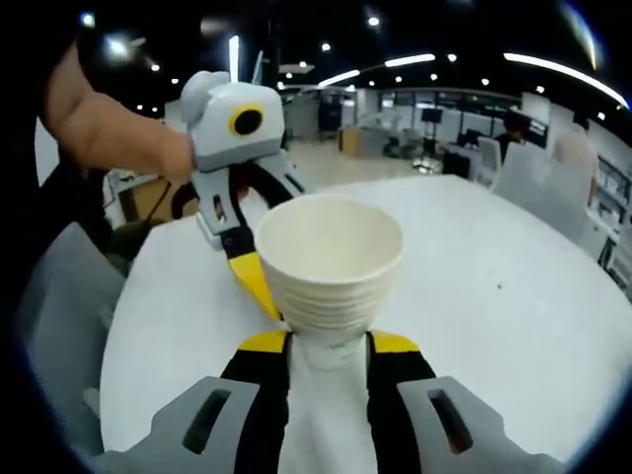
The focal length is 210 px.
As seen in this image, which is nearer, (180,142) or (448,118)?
(180,142)

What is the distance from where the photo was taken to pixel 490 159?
1326 millimetres

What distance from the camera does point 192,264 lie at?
30.8 centimetres

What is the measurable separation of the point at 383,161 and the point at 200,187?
514.3cm

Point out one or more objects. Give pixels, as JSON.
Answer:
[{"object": "grey chair", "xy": [59, 296]}]

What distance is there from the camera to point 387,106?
471.2 centimetres

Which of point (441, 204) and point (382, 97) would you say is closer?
point (441, 204)

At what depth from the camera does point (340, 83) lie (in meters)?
4.79

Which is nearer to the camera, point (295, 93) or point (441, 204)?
point (441, 204)

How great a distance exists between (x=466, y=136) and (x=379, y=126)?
2.41 m

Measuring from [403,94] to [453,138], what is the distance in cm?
180.4

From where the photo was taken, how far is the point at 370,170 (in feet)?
12.80

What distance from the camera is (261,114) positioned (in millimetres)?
128

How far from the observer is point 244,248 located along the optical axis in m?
0.15

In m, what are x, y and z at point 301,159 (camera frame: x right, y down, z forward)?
(-0.582, -1.938, 4.739)

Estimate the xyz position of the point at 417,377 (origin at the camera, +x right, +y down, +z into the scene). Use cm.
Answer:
(3.5, 5.3, 6.3)

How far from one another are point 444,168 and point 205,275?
4.61 metres

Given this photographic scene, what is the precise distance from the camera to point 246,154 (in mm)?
153
